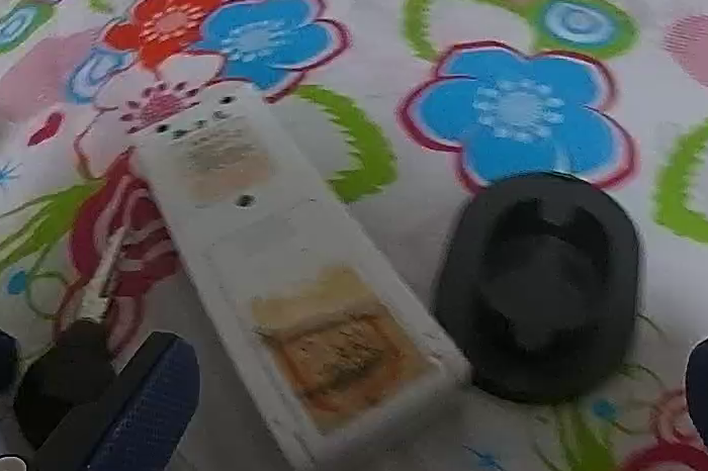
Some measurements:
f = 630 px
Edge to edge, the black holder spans 0.054 m.
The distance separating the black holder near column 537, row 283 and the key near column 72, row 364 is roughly 0.125 m.
